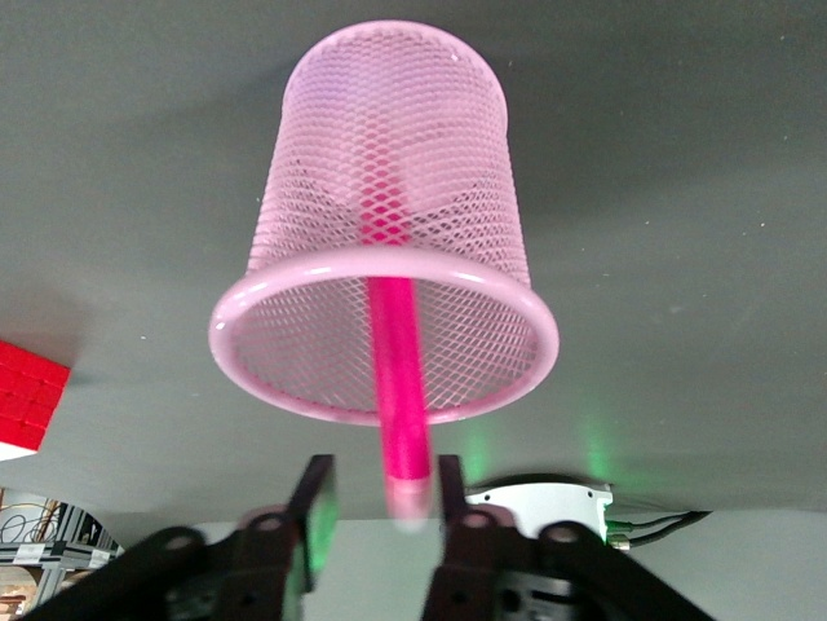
Compute the distance between the fingertips and the marker. Answer in cm. Answer in JSON.

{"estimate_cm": 5.6}

End effector frame, image vertical: up or down toward the cup? Answer in JSON.

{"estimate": "up"}

What's the camera depth reading for the cup (cm)? Answer in JSON.

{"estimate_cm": 11.1}

Tell me the sideways offset of the cup relative to the end effector. Answer in cm. Answer in JSON. Use signs: + is right.

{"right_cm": 0.4}

